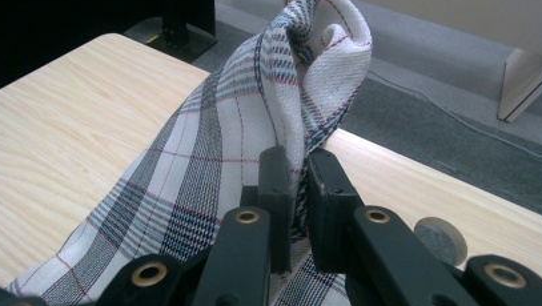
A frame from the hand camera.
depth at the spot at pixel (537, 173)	119.6 cm.
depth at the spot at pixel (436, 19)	123.3 cm.
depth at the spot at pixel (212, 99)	17.0 cm.
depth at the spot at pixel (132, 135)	33.7 cm.
